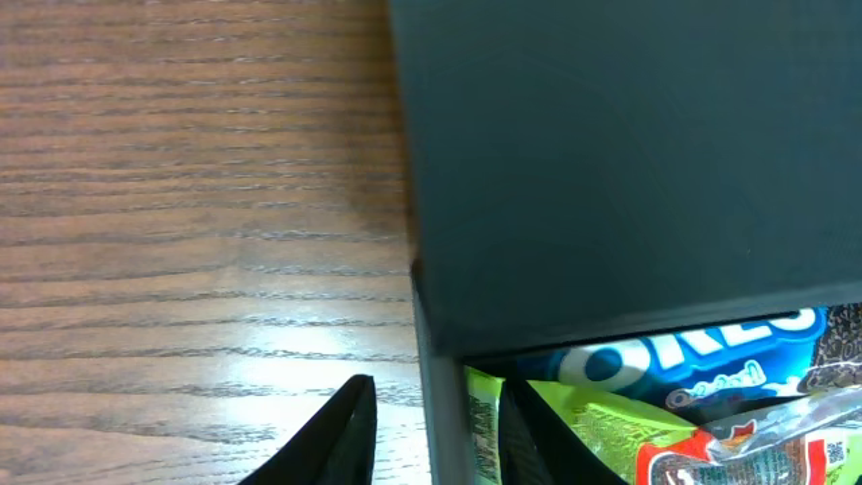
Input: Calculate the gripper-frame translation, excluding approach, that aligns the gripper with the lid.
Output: Right: 4.6 cm, then up: 5.2 cm
